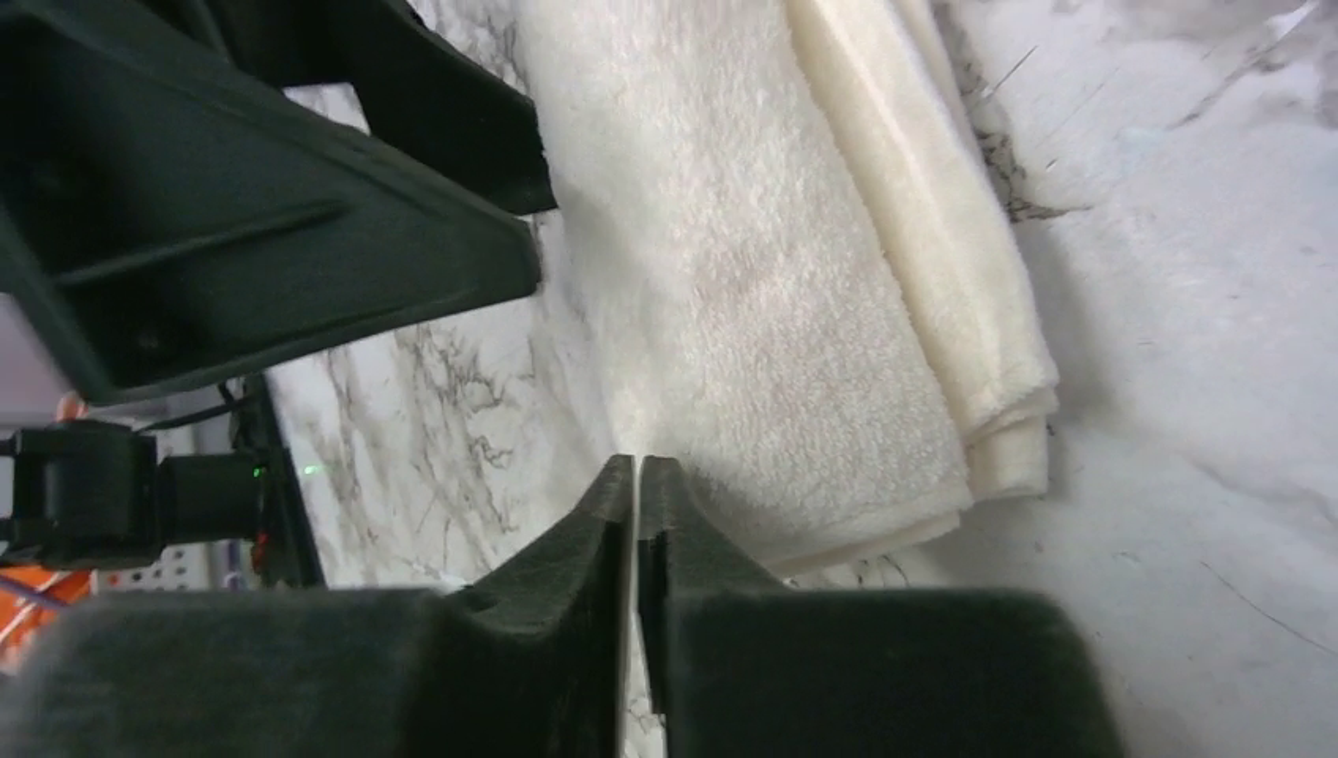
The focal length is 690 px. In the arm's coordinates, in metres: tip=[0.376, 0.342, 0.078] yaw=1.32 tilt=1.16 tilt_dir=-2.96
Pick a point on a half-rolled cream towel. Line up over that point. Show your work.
Half-rolled cream towel: at (769, 378)
Spot straight below the gripper: (799, 465)
Gap right in the image: about 0.029 m (as if seen from straight overhead; perspective puts the point's pixel left of the landing spot)
Gap up in the image: about 0.018 m
Image right, in the arm's axes = (cos(yaw), sin(yaw)) = (cos(1.32), sin(1.32)) = (0.248, 0.969)
Image up, in the arm's axes = (-sin(yaw), cos(yaw)) = (-0.969, 0.248)
Move = gap right * image right + gap up * image up = 0.029 * (0.248, 0.969) + 0.018 * (-0.969, 0.248) = (-0.010, 0.033) m
New position = tip + move = (0.376, 0.342) + (-0.010, 0.033) = (0.366, 0.375) m
Distance to move = sqrt((-0.010)^2 + 0.033^2) = 0.034 m
Lined up to begin with (within 0.02 m)? 0.034 >= 0.02, so no
